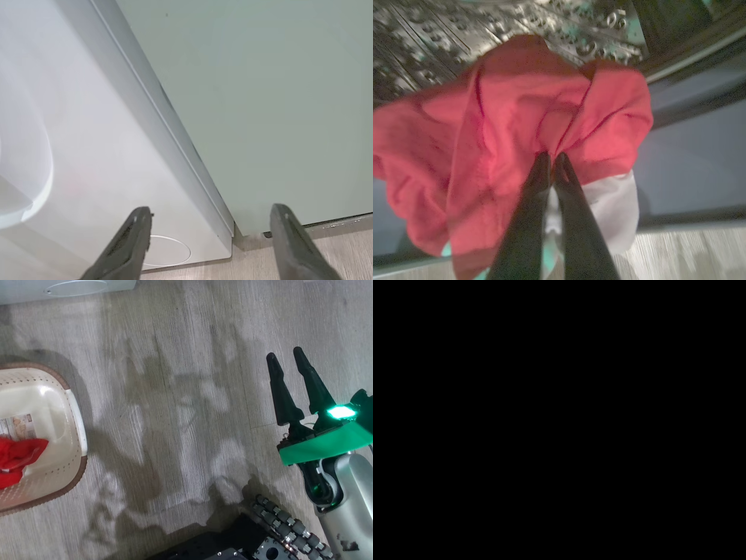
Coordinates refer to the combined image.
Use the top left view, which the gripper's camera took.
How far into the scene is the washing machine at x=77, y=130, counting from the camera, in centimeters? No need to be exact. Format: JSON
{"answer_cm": 31}
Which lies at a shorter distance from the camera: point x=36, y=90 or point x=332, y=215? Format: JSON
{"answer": "point x=36, y=90"}
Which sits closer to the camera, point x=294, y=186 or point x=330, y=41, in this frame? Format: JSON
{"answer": "point x=330, y=41"}
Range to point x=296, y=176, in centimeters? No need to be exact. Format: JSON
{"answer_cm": 34}
